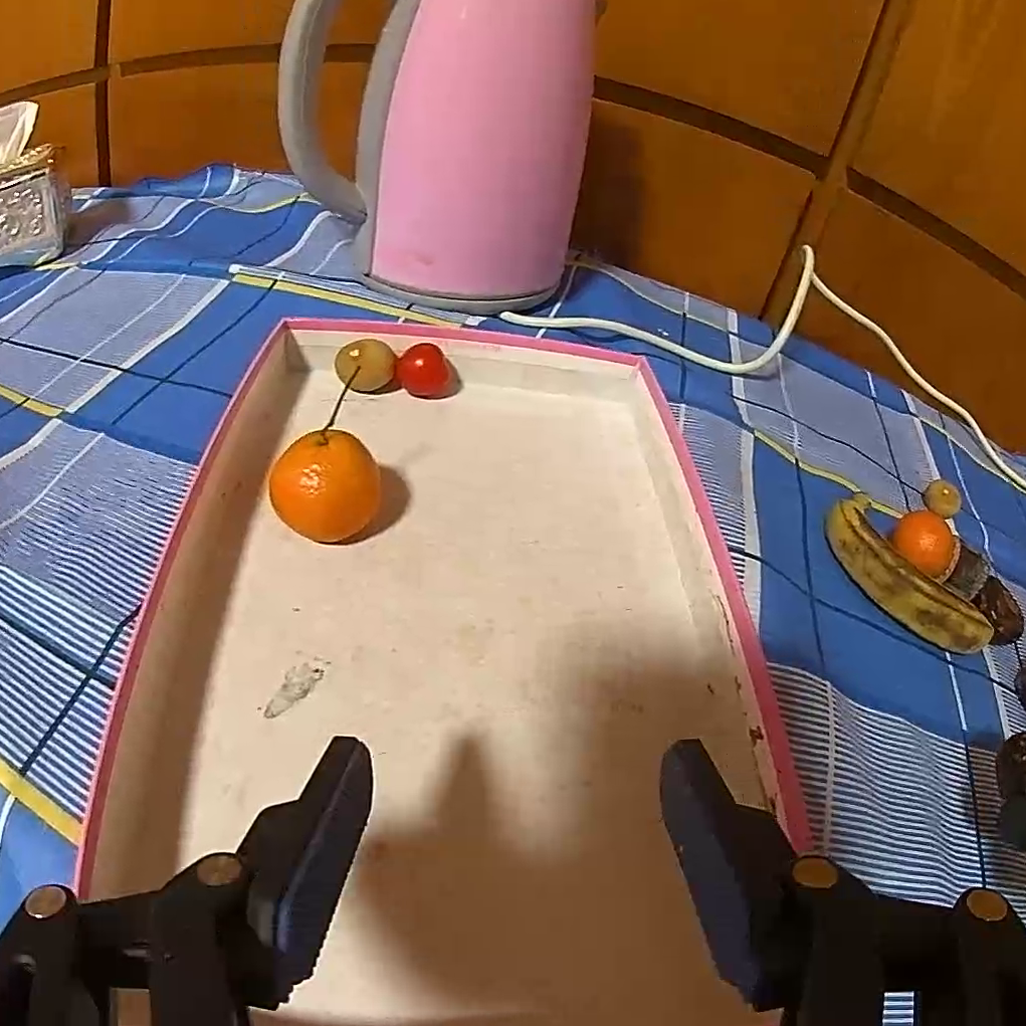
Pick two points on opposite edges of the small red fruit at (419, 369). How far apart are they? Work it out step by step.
True size ≈ 2.9 cm
Edge pixels: (396, 366), (456, 375)
Size in the image = √((456 - 396)² + (375 - 366)²) = 61 px
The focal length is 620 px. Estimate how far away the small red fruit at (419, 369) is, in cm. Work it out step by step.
Depth = focal length × true size / size in the image = 620 × 2.9 / 61 = 29.5 cm
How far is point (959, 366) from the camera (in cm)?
44.7
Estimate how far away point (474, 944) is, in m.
0.14
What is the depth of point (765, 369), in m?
0.40
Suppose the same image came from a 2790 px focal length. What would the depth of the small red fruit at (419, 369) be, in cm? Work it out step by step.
Depth = focal length × true size / size in the image = 2790 × 2.9 / 61 = 132.6 cm
